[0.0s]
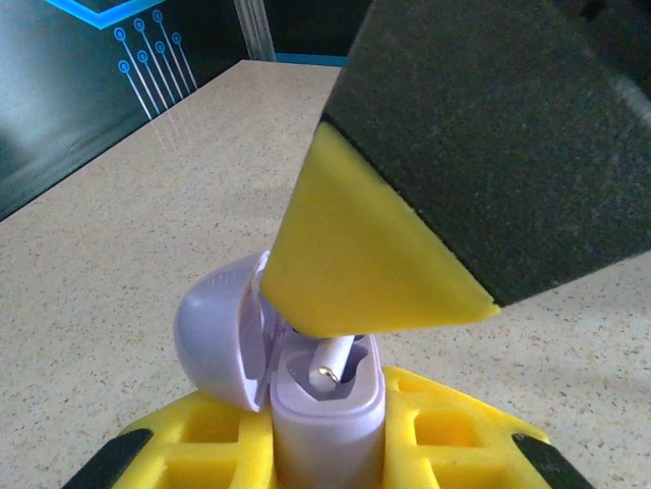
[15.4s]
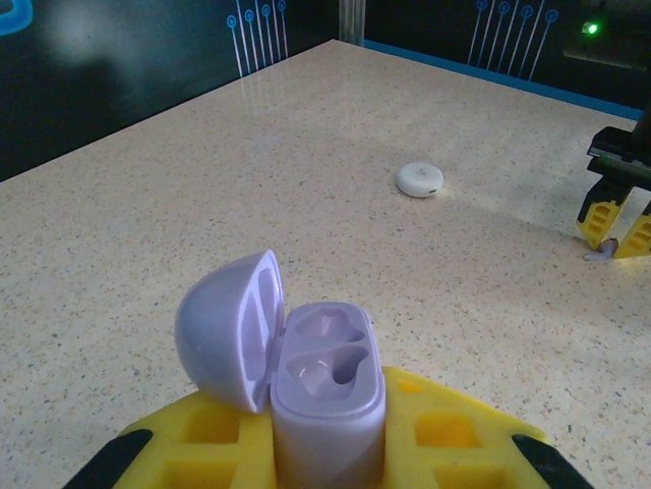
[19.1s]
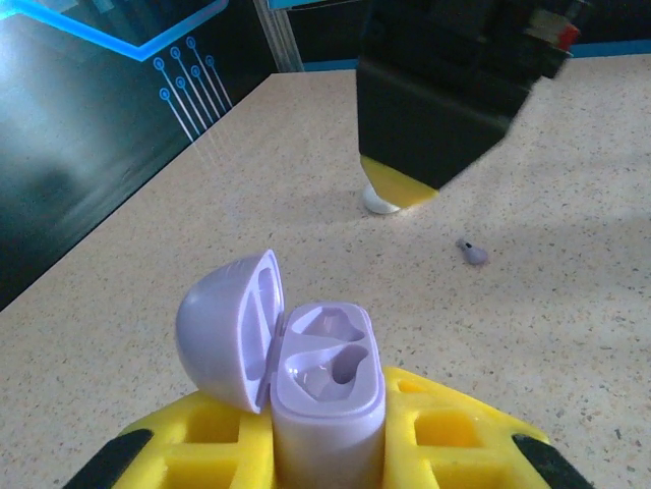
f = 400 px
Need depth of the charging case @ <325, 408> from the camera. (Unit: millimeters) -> 62
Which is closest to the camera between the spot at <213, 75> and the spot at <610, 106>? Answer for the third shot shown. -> spot at <610, 106>
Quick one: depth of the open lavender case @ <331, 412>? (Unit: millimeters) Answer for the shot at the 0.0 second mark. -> 61
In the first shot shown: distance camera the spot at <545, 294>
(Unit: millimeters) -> 304
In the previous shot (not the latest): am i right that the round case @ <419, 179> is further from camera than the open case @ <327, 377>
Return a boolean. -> True
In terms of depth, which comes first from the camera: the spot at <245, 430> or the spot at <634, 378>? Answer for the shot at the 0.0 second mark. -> spot at <245, 430>
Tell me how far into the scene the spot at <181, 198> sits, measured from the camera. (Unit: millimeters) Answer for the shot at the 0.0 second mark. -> 471
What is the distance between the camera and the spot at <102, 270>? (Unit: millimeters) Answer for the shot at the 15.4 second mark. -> 366
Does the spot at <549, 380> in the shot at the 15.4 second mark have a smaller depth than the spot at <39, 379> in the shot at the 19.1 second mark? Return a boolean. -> True
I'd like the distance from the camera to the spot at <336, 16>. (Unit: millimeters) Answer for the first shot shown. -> 678
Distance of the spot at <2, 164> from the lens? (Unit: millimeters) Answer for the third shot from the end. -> 486
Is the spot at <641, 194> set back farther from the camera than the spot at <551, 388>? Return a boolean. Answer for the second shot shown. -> True
